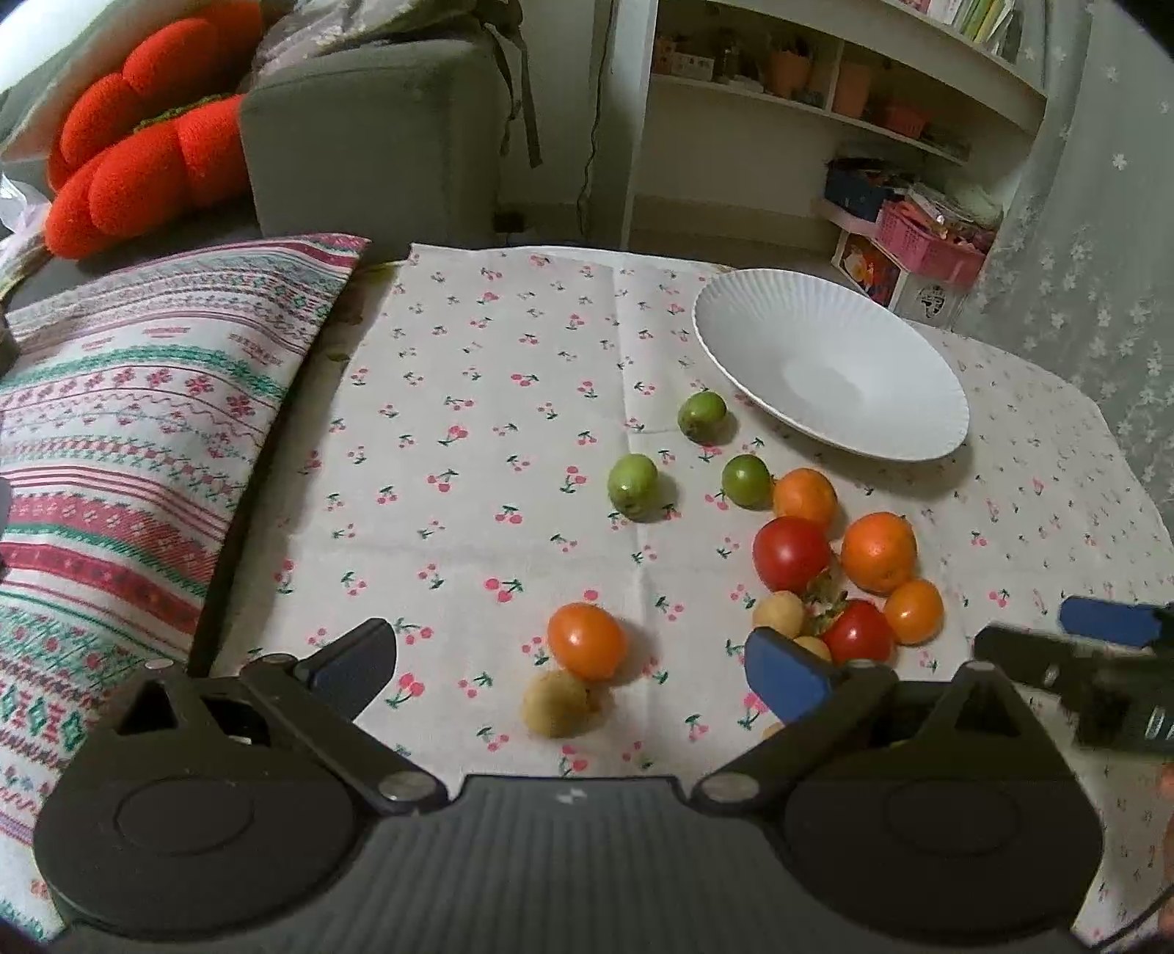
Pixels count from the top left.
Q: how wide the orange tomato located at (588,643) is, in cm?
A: 3.4cm
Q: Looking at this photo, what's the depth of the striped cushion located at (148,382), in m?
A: 0.233m
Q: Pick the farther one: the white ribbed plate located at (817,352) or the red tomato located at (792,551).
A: the white ribbed plate
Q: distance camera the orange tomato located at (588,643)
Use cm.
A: 21.3cm
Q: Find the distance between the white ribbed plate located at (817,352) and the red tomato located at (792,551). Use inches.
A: 8.5in
